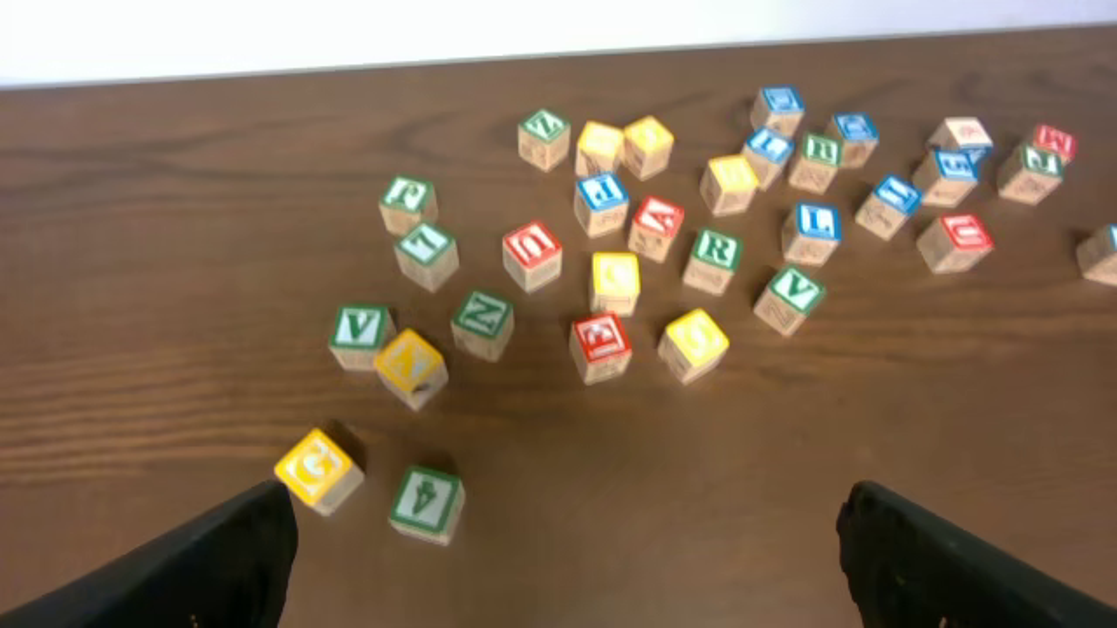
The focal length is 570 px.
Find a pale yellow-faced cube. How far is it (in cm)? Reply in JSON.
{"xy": [692, 342], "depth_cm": 35.0}
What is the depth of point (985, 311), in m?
0.410
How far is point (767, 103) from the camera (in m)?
0.466
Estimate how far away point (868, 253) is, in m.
0.431
